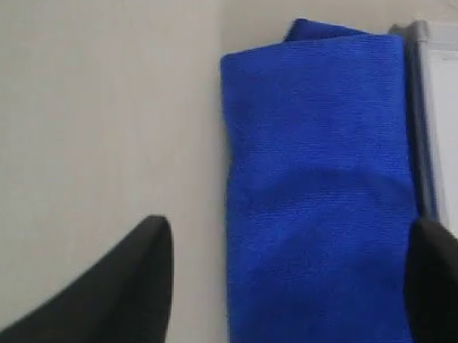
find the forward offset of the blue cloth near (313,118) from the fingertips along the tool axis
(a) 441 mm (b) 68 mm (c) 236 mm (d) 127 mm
(d)
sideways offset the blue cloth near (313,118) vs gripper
right 8 mm
